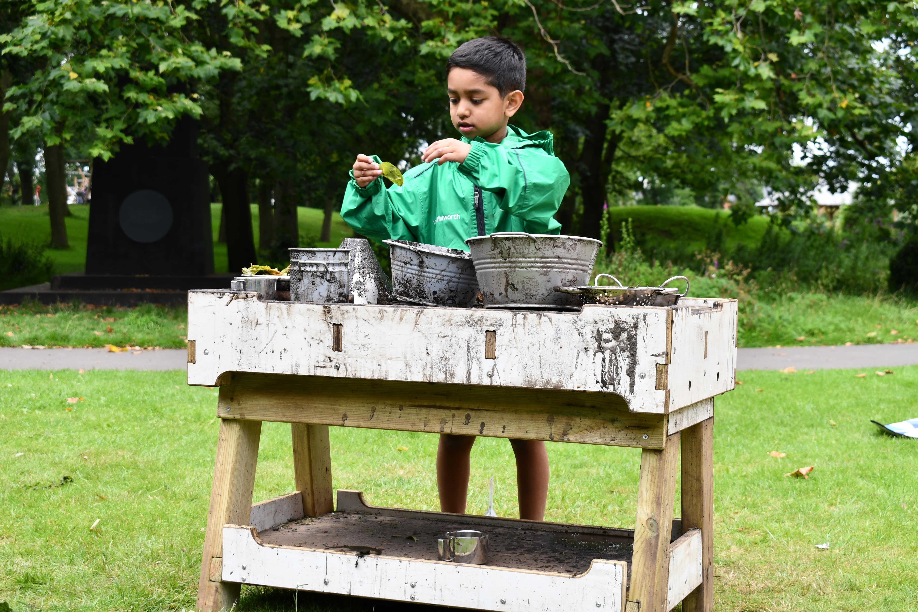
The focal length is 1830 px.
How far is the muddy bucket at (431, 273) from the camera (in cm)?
485.9
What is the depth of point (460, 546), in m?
5.156
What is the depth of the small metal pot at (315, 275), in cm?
502.3
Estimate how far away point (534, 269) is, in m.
4.535
